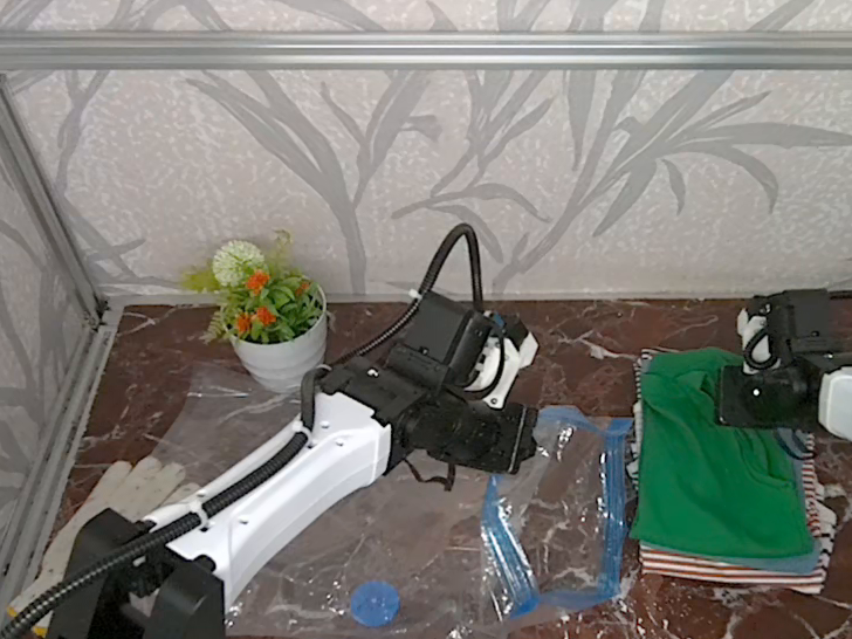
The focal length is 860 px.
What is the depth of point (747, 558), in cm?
94.1
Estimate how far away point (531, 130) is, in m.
1.071
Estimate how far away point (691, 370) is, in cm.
107.6
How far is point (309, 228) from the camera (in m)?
1.179
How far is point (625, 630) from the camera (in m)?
0.925
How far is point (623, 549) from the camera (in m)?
0.946
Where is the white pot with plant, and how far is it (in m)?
(274, 320), 1.012 m
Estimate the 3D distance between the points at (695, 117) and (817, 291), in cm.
32.8
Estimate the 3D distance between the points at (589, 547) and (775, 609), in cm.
21.1
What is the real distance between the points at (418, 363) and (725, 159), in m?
0.618
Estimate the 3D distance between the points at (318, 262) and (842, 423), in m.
0.752
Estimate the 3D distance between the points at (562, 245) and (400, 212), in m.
0.230
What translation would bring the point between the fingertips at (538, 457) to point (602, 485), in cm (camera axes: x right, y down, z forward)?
8.0, 4.1, 10.3
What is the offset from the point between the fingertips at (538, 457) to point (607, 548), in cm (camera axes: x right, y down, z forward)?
8.5, 11.0, 9.4
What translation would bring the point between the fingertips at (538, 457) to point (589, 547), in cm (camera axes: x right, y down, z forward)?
6.8, 11.4, 12.2
